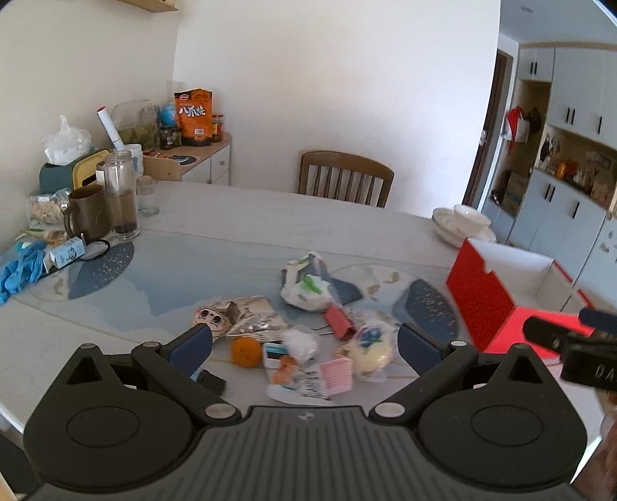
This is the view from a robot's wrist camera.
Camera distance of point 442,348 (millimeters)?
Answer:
Point 442,348 lies at roughly 95 mm from the camera.
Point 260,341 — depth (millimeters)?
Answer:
Point 260,341 appears at a camera distance of 341 mm.
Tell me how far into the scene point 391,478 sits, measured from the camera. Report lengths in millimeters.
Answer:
The scene depth at point 391,478 is 39 mm.
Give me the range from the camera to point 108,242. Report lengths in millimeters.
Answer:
Point 108,242 sits 497 mm from the camera.
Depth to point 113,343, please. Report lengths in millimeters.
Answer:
The estimated depth of point 113,343 from the camera is 309 mm.
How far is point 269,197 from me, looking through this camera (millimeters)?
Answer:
Point 269,197 has a depth from the camera of 793 mm.
